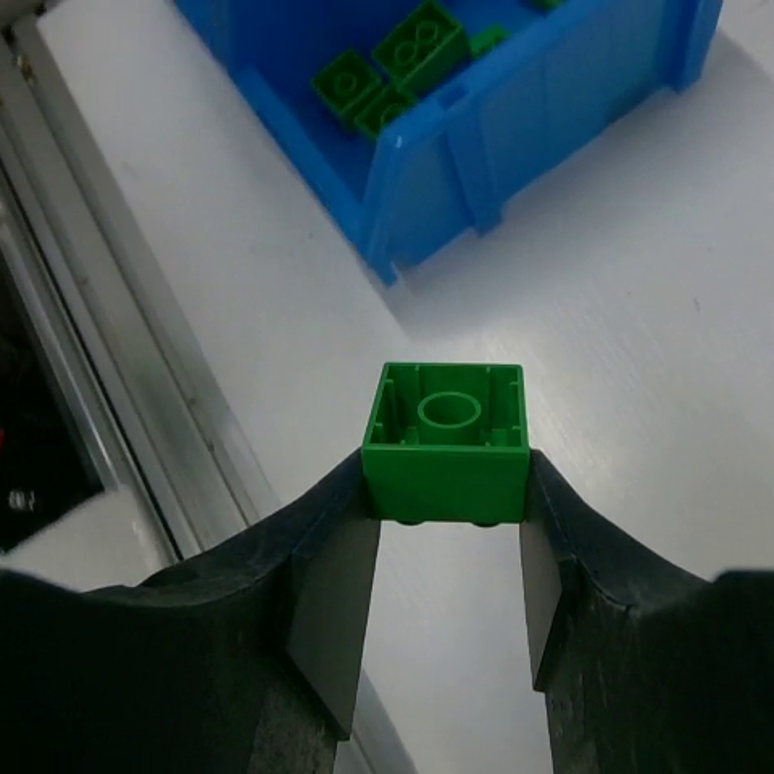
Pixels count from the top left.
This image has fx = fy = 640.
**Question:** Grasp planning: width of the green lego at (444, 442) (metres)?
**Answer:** Roughly 0.034 m.

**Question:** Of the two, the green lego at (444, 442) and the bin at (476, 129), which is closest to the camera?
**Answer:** The green lego.

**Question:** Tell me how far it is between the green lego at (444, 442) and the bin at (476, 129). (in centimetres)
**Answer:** Roughly 17.9 cm.

